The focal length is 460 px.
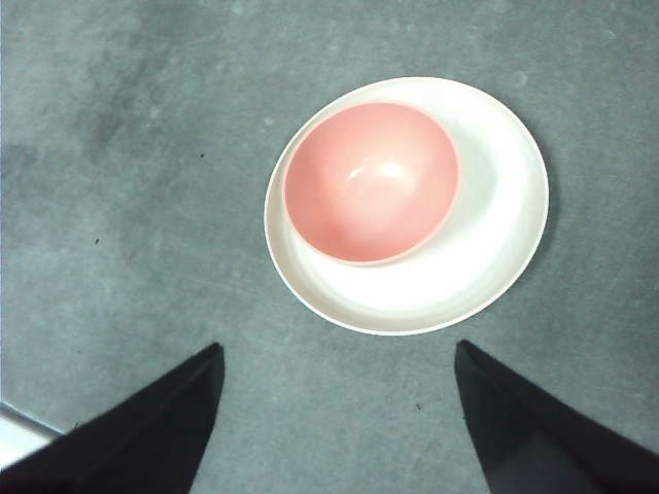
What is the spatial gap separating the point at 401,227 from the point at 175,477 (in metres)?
0.26

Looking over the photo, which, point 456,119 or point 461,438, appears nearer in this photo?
point 461,438

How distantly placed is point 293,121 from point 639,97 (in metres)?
0.27

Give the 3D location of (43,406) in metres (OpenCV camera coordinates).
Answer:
(-0.236, 0.129, 0.374)

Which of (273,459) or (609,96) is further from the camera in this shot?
(609,96)

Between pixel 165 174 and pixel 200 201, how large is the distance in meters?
0.05

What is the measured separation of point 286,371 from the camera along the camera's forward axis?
33.2cm

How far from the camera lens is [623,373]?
0.28 meters

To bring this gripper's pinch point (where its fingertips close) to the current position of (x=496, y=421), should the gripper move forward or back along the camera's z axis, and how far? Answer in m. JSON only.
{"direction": "back", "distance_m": 0.027}

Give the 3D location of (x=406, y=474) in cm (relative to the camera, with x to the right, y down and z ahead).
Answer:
(4.2, 14.2, 28.9)

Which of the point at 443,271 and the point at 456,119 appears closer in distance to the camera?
the point at 443,271

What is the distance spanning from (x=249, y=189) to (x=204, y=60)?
16.4 centimetres

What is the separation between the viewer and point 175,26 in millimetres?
495

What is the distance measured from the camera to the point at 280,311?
350 mm

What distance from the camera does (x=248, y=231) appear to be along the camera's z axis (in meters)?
0.38

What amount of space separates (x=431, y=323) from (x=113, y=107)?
388 millimetres

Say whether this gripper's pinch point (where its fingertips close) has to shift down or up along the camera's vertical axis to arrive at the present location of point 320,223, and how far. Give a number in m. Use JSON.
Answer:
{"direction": "up", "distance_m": 0.045}

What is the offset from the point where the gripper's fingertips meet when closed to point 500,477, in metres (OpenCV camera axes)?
(0.033, 0.018, -0.027)

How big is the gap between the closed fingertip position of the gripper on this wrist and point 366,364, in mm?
204

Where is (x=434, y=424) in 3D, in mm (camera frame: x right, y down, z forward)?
(61, 113, 295)

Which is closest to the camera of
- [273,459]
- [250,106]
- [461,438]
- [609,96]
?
[461,438]

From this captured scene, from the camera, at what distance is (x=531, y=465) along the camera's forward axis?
3.27 inches

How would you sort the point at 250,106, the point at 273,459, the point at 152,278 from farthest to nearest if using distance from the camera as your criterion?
the point at 250,106 → the point at 152,278 → the point at 273,459

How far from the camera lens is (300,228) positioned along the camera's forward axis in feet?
1.02

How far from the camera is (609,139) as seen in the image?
330 millimetres

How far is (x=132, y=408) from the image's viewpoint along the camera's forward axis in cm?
8.8

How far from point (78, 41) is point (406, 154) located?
42.2cm
